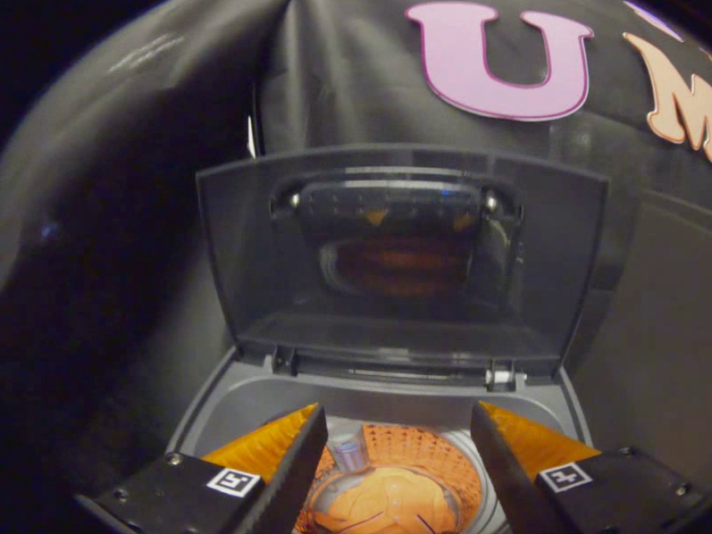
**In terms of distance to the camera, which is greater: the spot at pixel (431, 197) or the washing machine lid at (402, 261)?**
The washing machine lid at (402, 261)

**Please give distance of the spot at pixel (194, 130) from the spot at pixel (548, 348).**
About 50.4 cm

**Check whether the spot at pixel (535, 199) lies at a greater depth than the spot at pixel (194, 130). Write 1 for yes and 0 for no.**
0

